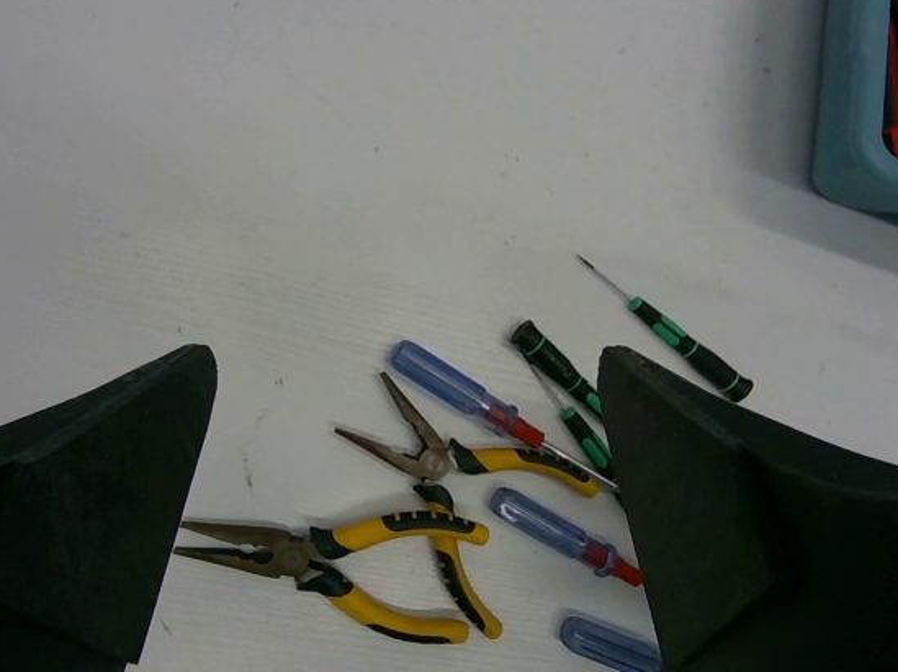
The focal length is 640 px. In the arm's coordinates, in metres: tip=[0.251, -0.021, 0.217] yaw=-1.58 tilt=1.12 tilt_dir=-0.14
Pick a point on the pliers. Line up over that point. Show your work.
Pliers: pixel (282, 553)
Where the gripper would land: (316, 401)
Offset right in the image: about -0.016 m
Offset up in the image: about -0.078 m
Image right, in the arm's axes = (cos(yaw), sin(yaw)) = (cos(-1.58), sin(-1.58)) = (-0.009, -1.000)
Image up, in the arm's axes = (-sin(yaw), cos(yaw)) = (1.000, -0.009)
Move = offset right * image right + offset up * image up = -0.016 * (-0.009, -1.000) + (-0.078) * (1.000, -0.009) = (-0.078, 0.017) m
Target = tip + move = (0.251, -0.021) + (-0.078, 0.017) = (0.173, -0.004) m
Length of the move = sqrt((-0.078)^2 + 0.017^2) = 0.080 m
Lined up before moving (within 0.02 m)? 0.080 >= 0.02, so no
